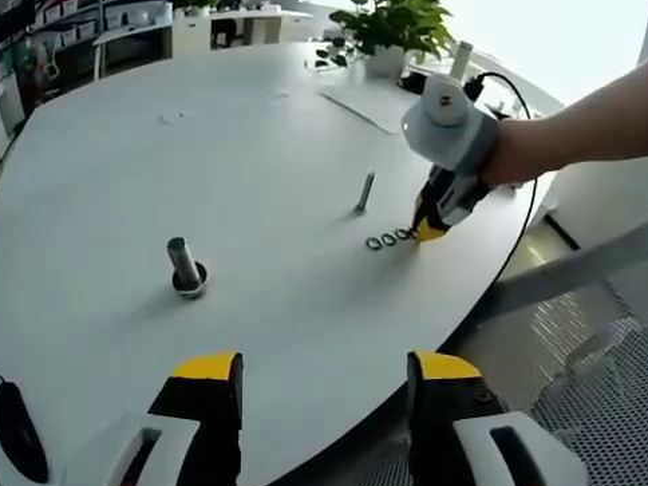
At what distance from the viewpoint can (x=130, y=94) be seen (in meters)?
0.562

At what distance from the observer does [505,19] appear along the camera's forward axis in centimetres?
151.9

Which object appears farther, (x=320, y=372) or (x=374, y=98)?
(x=374, y=98)

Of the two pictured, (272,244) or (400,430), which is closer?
(400,430)

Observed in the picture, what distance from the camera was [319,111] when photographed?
56.1cm

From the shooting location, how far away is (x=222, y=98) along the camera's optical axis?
560mm

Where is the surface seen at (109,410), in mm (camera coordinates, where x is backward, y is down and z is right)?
(-166, 154, -192)

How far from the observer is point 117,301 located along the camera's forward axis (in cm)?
23.4

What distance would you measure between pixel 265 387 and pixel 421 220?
26.0 cm

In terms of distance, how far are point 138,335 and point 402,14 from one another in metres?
1.009

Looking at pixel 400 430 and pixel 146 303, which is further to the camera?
pixel 146 303

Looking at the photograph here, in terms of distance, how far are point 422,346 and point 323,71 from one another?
2.746 feet

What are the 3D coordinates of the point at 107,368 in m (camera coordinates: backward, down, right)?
(-0.190, 0.122, -0.203)

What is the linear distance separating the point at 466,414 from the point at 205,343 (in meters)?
0.228

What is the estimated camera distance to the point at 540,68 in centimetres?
155.6

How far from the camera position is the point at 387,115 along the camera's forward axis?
604 mm

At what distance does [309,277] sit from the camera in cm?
29.6
